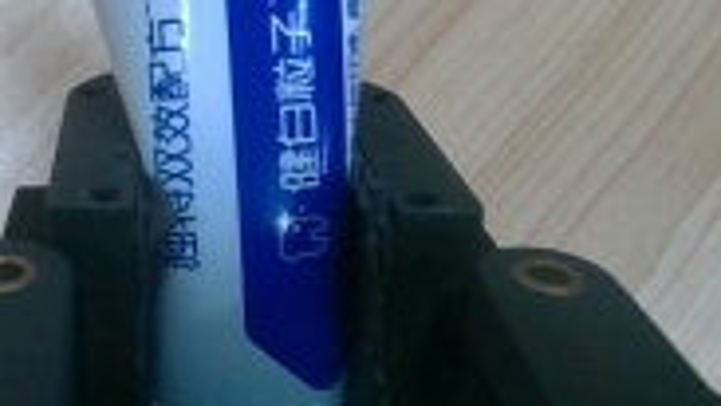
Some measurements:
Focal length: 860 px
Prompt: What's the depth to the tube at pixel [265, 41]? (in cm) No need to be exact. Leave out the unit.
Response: 8

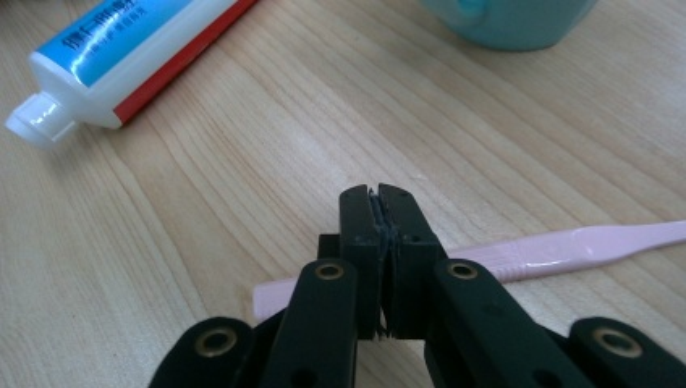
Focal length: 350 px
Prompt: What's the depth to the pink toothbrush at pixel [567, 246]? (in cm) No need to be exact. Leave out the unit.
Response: 11

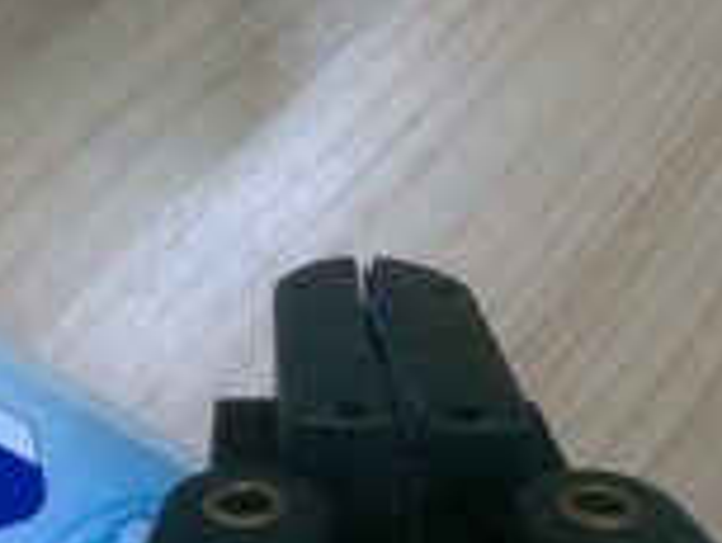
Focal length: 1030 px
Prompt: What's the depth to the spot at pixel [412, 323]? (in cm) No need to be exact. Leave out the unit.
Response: 10

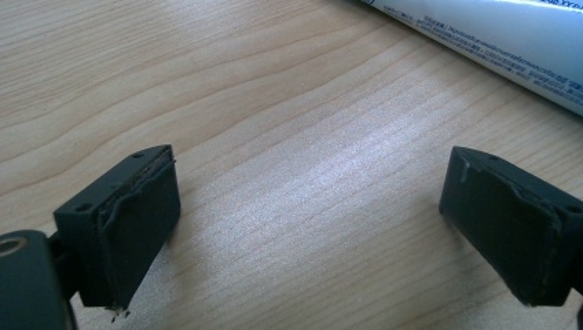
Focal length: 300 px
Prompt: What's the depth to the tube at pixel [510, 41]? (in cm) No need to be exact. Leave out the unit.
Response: 11

